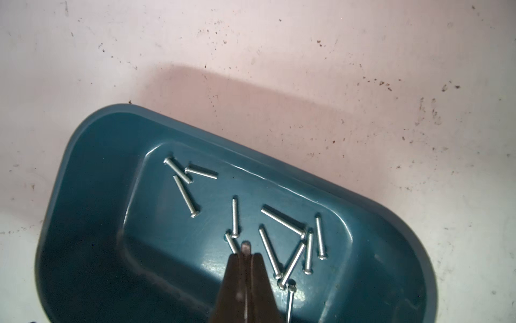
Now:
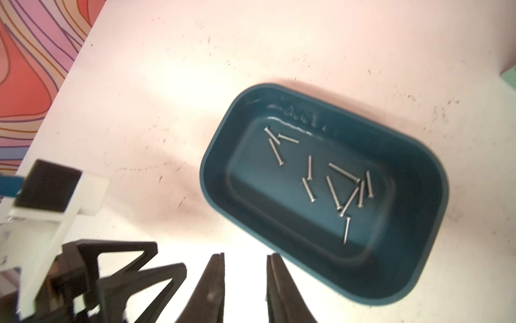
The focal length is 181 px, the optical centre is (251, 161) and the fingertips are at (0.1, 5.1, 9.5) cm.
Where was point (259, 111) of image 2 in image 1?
[149, 132]
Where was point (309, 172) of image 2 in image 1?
[233, 224]
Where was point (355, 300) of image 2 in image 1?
out of view
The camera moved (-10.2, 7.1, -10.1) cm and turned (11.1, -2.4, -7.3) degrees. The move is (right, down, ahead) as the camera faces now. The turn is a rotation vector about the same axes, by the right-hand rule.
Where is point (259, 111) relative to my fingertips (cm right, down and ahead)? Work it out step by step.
In image 1: (149, 132)
Lens distortion: small
Corrected for the turn = (149, 132) rotated by (-11.1, 2.4, 7.3) degrees = (163, 156)
Shift in x = 163 - 259 = -96 px
Pixels from centre = 163 - 251 = -88 px
Depth = (focal length * move right - pixels from centre * move ahead) / shift = (181 * (-10.2) - (-88) * (-10.1)) / (-96) = (-1846.2 - 888.8) / (-96) = -2735 / (-96) = 28.5 cm
Right of the camera ≈ 1.2 cm
Down from the camera ≈ -7.4 cm
Offset = (right, down, depth) - fingertips = (1.2, -7.4, 28.5) - (0.1, 5.1, 9.5) = (1.1, -12.5, 19.0) cm
Between the fingers? no
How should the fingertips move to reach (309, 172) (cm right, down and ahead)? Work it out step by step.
In image 1: (233, 224)
Lens distortion: small
Corrected for the turn = (233, 224) rotated by (-11.1, 2.4, 7.3) degrees = (228, 264)
Shift in y = 264 - 172 = 92 px
Pixels from centre = 264 - 161 = 103 px
Depth = (focal length * move down - pixels from centre * move ahead) / shift = (181 * 7.1 - 103 * (-10.1)) / 92 = (1285.1 - (-1040.3)) / 92 = 2325.4 / 92 = 25.3 cm
Right of the camera ≈ 8.0 cm
Down from the camera ≈ 1.4 cm
Offset = (right, down, depth) - fingertips = (8.0, 1.4, 25.3) - (0.1, 5.1, 9.5) = (7.9, -3.7, 15.8) cm
Between the fingers? no
